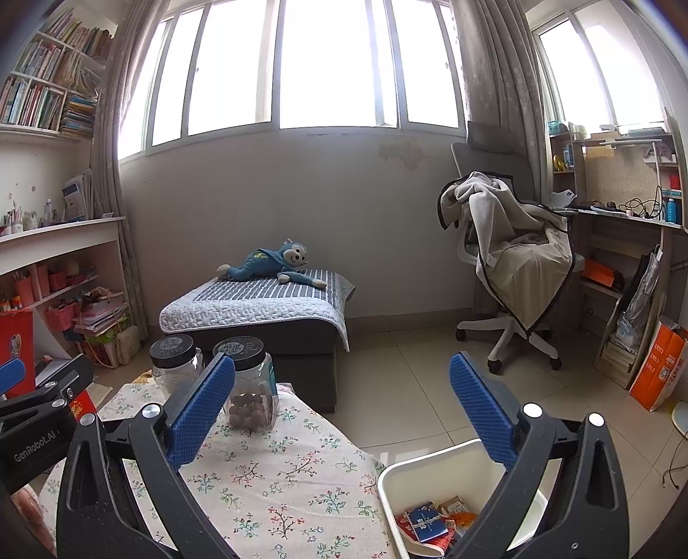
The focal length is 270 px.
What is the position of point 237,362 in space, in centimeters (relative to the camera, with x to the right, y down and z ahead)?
(-16.9, 12.9, 38.3)

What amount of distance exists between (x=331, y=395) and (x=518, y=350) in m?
0.932

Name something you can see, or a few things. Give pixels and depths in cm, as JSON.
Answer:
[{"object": "draped office chair", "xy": [512, 266], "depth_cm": 77.8}, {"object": "white bin", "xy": [434, 460], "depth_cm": 34.3}]

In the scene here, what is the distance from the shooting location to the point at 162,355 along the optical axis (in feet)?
1.194

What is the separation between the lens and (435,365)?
104.7cm

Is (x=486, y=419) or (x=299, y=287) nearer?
(x=486, y=419)

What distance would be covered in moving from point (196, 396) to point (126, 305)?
149.7 cm

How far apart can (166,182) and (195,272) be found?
518 mm

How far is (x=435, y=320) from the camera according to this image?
55.56 inches

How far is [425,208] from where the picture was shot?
4.184ft

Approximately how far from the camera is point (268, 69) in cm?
104.4

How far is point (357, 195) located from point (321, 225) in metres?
0.230

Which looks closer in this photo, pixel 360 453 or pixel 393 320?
pixel 360 453

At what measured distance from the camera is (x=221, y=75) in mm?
1020

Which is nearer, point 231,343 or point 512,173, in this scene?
point 231,343

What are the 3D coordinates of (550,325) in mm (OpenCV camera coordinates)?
(1146, 245, 1136)

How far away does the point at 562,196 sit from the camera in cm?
109.3

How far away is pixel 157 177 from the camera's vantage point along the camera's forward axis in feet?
3.549
